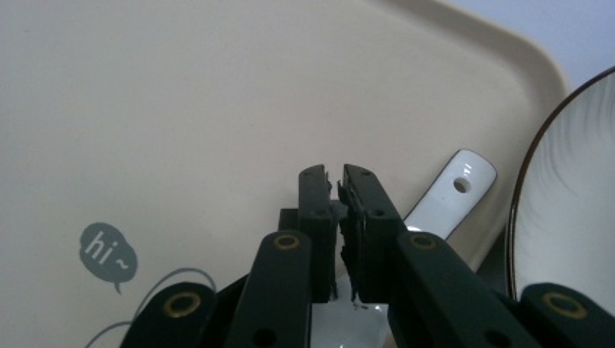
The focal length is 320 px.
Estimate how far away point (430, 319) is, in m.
0.053
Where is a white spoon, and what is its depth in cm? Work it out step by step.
Location: (453, 190)
Edges: (434, 183), (469, 211)
Span in the image = √((469 − 434)² + (211 − 183)²) = 45 px
Physical span ≈ 1.5 cm
Depth = focal length × physical span ÷ span in the image = 320 × 1.5 ÷ 45 = 10.7 cm
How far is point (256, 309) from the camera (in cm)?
5.2
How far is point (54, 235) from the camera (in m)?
0.136
